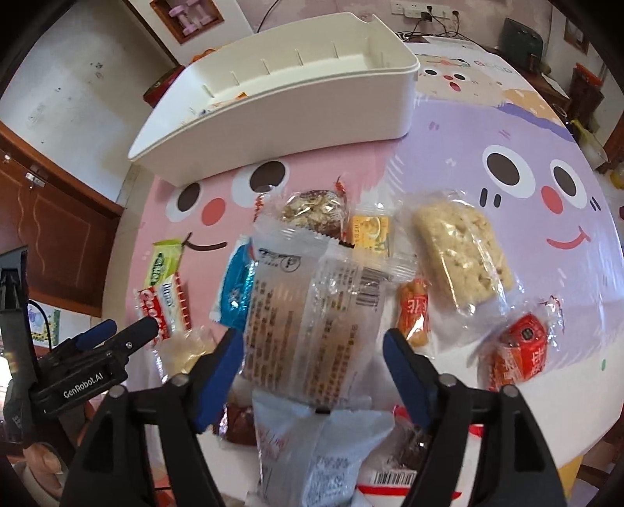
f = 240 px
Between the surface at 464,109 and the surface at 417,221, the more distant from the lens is the surface at 464,109.
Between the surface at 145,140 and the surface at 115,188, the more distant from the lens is the surface at 115,188.
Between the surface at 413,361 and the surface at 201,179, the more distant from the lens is the surface at 201,179.
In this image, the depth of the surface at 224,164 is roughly 228 mm.
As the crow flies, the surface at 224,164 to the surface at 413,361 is 247 mm.
